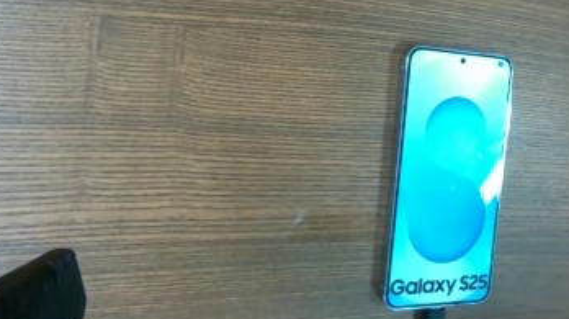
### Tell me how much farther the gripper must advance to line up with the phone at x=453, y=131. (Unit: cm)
About 18.9 centimeters, forward only.

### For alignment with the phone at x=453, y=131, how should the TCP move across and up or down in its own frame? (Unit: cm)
It's 6.2 centimeters to the right and 8.1 centimeters down in the gripper's frame.

